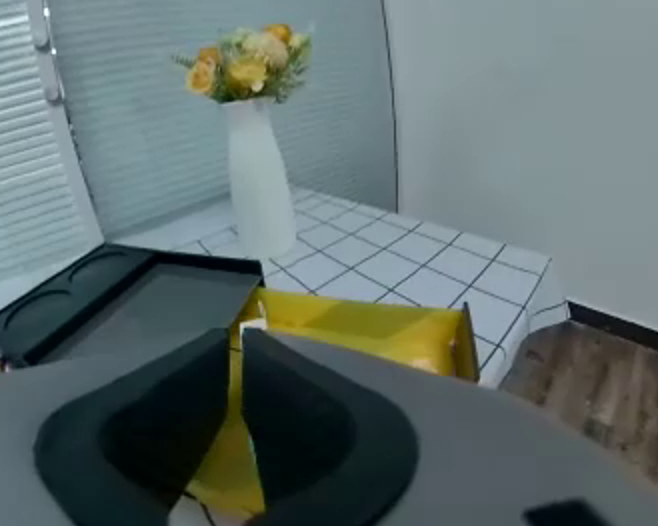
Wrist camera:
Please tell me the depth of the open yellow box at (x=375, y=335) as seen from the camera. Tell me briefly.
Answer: From the viewpoint of this photo, the open yellow box at (x=375, y=335) is 317 mm away.
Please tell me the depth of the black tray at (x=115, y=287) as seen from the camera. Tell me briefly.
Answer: From the viewpoint of this photo, the black tray at (x=115, y=287) is 281 mm away.
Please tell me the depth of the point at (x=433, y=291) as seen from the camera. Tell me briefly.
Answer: From the viewpoint of this photo, the point at (x=433, y=291) is 384 mm away.
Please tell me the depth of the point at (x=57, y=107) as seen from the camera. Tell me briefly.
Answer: From the viewpoint of this photo, the point at (x=57, y=107) is 356 mm away.
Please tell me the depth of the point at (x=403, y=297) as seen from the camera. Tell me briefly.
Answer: From the viewpoint of this photo, the point at (x=403, y=297) is 380 mm away.
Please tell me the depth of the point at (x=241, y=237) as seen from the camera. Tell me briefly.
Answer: From the viewpoint of this photo, the point at (x=241, y=237) is 473 mm away.
